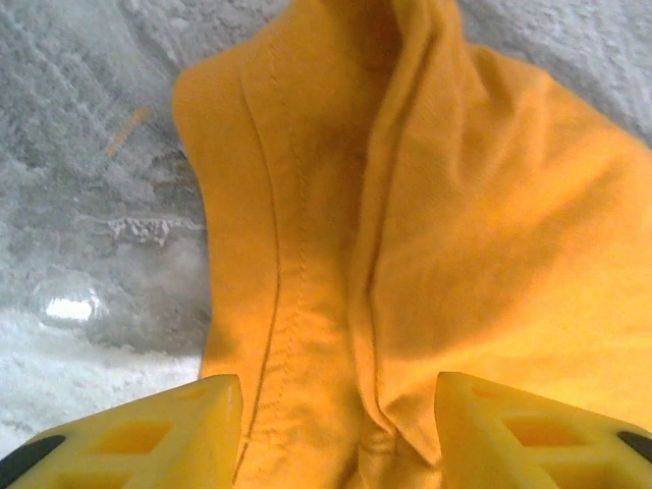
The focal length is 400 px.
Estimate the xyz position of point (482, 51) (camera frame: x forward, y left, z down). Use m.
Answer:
(0.078, -0.030, -0.038)

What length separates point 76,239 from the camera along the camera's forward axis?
0.277 ft

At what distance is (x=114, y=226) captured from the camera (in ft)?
0.280

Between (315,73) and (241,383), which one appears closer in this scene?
(315,73)

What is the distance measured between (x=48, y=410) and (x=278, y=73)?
97 millimetres

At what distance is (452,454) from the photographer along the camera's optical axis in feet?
0.267

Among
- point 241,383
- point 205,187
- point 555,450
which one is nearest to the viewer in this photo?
point 555,450

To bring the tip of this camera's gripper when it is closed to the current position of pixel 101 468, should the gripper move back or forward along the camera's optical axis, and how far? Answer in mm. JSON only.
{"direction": "back", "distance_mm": 35}

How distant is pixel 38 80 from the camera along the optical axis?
73mm

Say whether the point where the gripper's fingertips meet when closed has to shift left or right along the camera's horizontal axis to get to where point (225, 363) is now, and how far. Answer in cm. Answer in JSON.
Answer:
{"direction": "left", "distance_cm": 2.9}

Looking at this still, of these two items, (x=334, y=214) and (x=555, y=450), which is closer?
(x=555, y=450)

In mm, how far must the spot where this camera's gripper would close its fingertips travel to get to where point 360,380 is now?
9

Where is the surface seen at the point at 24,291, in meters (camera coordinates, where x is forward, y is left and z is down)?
(0.086, 0.066, 0.010)

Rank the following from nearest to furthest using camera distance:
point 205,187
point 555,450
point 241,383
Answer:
1. point 555,450
2. point 205,187
3. point 241,383

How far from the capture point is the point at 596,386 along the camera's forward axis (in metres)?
0.116

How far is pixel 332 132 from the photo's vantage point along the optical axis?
8.0 centimetres

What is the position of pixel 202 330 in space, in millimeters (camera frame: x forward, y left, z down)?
(100, 32, 21)

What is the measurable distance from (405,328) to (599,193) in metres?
0.054

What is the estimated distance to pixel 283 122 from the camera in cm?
7.6

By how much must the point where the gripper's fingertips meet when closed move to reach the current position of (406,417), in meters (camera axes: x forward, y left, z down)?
(0.012, -0.019, 0.010)

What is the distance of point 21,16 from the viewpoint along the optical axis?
2.71 inches

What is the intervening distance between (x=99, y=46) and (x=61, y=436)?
0.224 ft

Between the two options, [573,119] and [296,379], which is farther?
[296,379]

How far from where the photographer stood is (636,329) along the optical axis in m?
0.108

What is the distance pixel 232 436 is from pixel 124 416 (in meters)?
0.025
